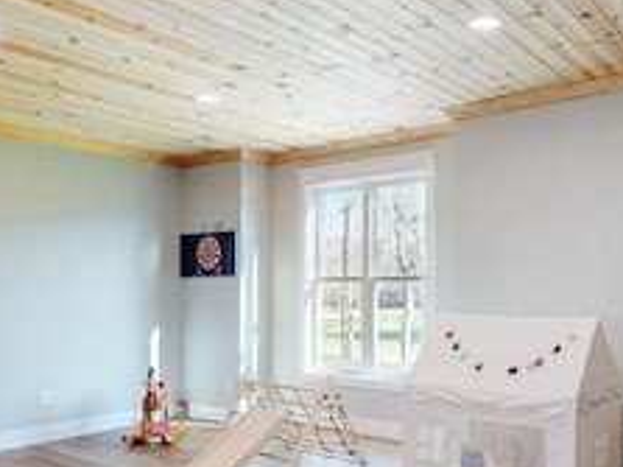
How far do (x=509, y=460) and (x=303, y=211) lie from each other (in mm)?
3467

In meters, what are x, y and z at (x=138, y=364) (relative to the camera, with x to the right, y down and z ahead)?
(-1.58, 1.22, 6.66)

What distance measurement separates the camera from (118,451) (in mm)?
5479

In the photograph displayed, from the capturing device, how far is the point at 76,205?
6228 millimetres

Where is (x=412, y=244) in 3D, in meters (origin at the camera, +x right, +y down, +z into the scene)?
(0.85, 0.11, 6.11)

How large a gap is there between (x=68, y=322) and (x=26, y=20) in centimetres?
317

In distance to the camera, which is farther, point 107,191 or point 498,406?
point 107,191

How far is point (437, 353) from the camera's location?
4231mm

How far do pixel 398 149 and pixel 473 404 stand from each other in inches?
110

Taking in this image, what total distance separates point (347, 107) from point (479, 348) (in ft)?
6.54

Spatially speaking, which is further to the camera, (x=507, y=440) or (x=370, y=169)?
(x=370, y=169)

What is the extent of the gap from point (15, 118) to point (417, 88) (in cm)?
299

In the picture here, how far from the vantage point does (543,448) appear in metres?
3.68

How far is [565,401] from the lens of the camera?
11.8 feet

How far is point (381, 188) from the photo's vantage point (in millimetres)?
6379

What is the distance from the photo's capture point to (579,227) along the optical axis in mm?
4604

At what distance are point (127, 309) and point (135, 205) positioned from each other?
95cm

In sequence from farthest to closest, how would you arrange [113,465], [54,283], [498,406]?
[54,283]
[113,465]
[498,406]

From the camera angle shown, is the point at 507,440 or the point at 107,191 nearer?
the point at 507,440

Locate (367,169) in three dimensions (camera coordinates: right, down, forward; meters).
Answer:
(0.49, -0.53, 6.32)

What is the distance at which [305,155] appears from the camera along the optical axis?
676 centimetres

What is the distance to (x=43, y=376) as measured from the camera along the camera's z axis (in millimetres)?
5894

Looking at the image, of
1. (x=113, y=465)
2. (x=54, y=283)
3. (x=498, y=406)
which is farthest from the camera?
(x=54, y=283)
